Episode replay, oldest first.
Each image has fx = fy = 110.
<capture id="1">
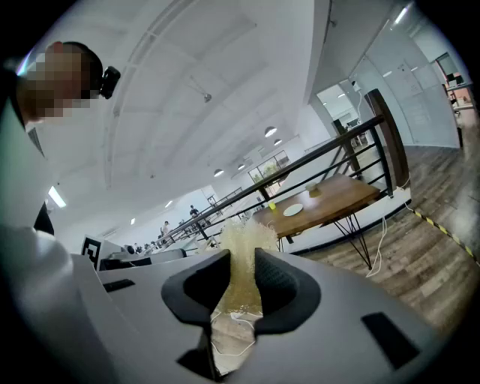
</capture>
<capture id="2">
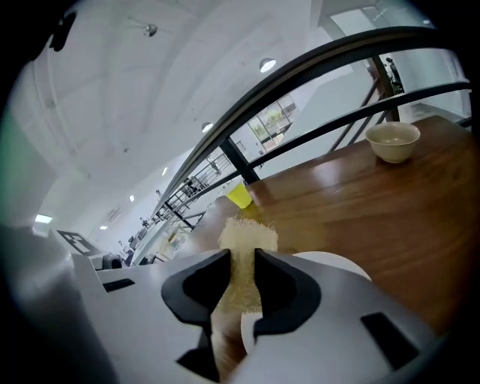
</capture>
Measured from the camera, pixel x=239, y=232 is 0.4 feet away.
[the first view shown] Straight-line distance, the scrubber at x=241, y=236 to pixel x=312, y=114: 14.8 feet.
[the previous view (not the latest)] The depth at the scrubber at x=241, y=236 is 0.4 feet.
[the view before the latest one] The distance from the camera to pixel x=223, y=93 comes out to 8.9 feet.
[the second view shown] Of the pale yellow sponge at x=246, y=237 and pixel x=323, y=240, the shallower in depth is the pale yellow sponge at x=246, y=237.
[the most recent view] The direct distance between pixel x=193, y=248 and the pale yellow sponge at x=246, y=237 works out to 1.1 feet.
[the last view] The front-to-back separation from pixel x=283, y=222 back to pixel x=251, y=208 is 0.4 feet.
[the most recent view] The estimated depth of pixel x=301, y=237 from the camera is 0.5 feet.
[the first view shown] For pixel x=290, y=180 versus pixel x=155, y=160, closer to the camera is pixel x=290, y=180.
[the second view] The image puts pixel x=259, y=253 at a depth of 0.3 feet.
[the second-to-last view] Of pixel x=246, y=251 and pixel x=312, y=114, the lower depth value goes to pixel x=246, y=251.
